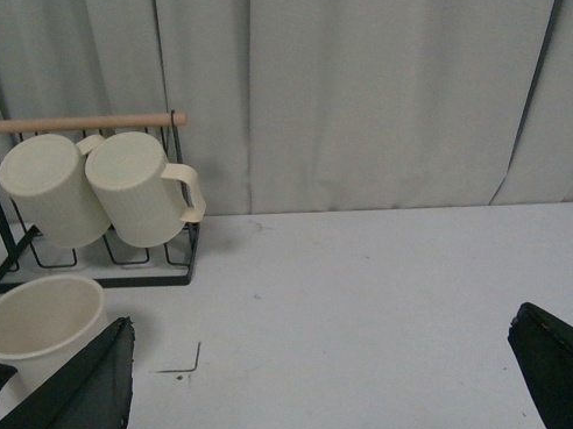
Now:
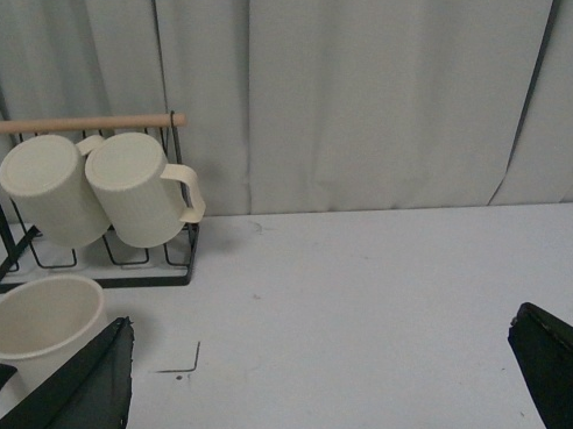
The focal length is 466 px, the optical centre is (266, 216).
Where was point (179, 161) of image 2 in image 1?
[180, 160]
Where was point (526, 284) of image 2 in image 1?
[529, 283]
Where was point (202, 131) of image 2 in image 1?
[202, 131]
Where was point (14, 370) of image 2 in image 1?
[14, 370]
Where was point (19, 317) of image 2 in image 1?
[19, 317]
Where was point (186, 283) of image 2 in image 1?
[187, 282]
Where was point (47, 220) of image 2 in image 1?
[47, 219]
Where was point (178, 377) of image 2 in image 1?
[179, 377]
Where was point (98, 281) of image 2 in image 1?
[98, 281]
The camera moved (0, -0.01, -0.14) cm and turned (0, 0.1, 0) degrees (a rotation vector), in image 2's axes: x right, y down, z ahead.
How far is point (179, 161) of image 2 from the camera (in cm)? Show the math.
Same point in image 1: (180, 160)
Lens distortion: small
Without the rotation = (180, 160) rotated by (0, -0.1, 0) degrees = (179, 160)
Parallax in y = 160 - 161 = -1 px, too small to triangulate
Depth ~ 50.9 cm
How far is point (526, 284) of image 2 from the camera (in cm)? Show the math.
Same point in image 1: (529, 283)
Lens distortion: small
Without the rotation = (529, 283) rotated by (0, -0.1, 0) degrees = (528, 283)
Parallax in x = 528 - 526 = 2 px, too small to triangulate
Depth ~ 50.5 cm
